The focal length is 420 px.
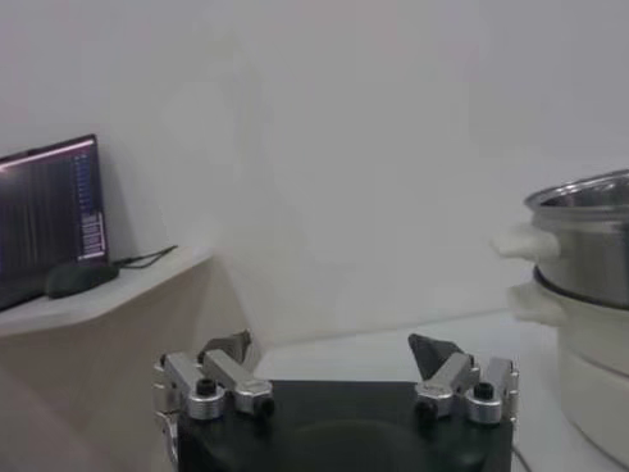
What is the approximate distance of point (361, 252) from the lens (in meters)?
0.735

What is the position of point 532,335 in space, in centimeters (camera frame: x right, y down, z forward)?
(30.7, 14.0, 58.7)

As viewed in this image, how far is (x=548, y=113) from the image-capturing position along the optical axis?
64.0cm

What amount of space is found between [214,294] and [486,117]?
1.862 feet

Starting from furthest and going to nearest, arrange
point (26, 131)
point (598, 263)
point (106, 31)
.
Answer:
1. point (26, 131)
2. point (106, 31)
3. point (598, 263)

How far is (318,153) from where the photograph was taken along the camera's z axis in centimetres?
72.1

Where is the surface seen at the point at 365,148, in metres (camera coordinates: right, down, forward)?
(0.086, -0.146, 0.704)

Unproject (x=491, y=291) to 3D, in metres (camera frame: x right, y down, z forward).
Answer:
(0.297, 0.093, 0.703)

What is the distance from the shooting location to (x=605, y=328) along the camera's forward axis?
31.1 centimetres

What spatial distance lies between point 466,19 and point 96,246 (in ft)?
2.412

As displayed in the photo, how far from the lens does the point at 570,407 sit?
0.390 meters

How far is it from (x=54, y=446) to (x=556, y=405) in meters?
1.015

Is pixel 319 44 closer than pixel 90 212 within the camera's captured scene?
Yes

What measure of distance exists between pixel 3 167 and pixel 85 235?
0.235m

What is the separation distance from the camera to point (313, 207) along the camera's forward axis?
2.425 ft

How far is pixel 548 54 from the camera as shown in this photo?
62.6 centimetres

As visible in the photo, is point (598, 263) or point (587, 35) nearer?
point (598, 263)

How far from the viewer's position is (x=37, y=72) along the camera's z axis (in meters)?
0.796

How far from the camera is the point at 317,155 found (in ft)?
2.370

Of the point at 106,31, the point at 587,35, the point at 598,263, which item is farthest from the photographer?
the point at 106,31

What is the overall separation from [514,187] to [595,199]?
21.8 centimetres

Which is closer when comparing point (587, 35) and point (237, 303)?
point (587, 35)

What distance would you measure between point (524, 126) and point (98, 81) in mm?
746
